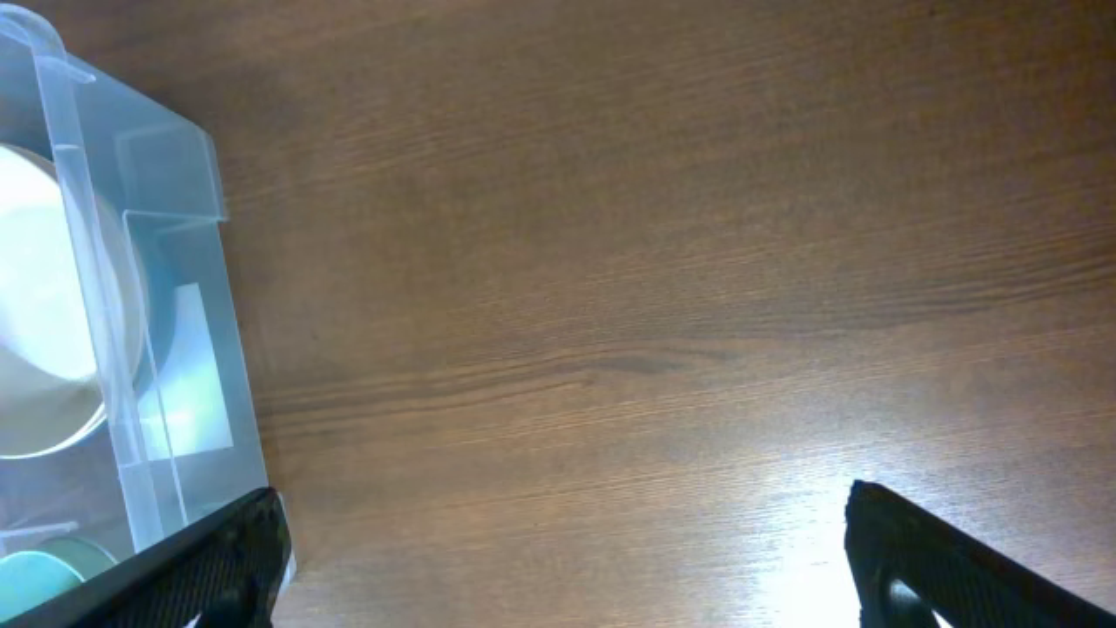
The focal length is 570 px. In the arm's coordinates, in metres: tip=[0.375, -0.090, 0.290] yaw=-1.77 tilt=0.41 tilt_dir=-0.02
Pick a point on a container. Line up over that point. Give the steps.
Container: pixel (149, 464)
Spot straight below the gripper: (588, 353)
Error right in the picture ≈ -0.223 m
Error up in the picture ≈ -0.049 m
Picture right, in the arm's axes = (cos(yaw), sin(yaw)) = (cos(-1.77), sin(-1.77)) = (-0.198, -0.980)
Picture up, in the arm's axes = (-sin(yaw), cos(yaw)) = (0.980, -0.198)
Move = error right * picture right + error up * picture up = -0.223 * (-0.198, -0.980) + (-0.049) * (0.980, -0.198) = (-0.004, 0.228) m
Target = tip + move = (0.375, -0.090) + (-0.004, 0.228) = (0.371, 0.138) m
Length of the move = sqrt((-0.004)^2 + 0.228^2) = 0.228 m
Lined up before the move (within 0.02 m)? 0.228 >= 0.02, so no
